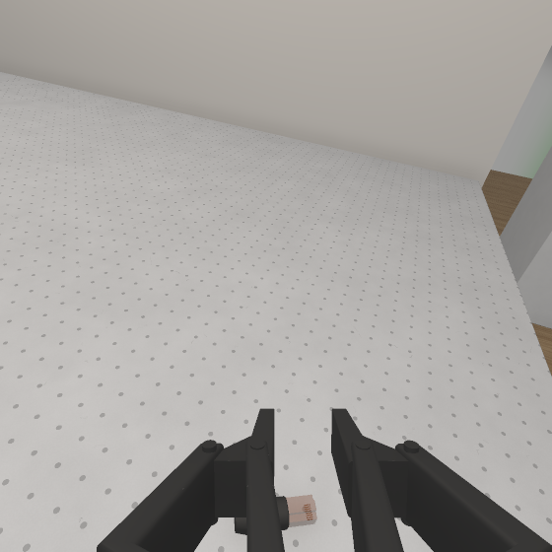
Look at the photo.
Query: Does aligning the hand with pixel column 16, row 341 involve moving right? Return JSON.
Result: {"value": false}
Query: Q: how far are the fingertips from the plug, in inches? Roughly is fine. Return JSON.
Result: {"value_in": 3}
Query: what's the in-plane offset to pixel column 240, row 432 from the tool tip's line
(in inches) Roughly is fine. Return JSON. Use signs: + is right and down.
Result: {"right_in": -1, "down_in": 2}
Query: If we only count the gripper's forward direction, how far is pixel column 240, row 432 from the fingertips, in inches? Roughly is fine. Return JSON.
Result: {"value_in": 3}
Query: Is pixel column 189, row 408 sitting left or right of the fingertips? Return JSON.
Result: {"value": "left"}
